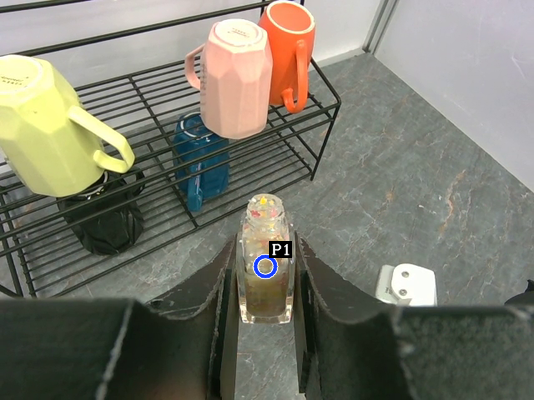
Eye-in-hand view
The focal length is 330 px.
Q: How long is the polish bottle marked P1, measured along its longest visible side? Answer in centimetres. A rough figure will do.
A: 5 centimeters
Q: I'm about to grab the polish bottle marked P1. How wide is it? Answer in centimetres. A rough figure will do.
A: 2 centimeters
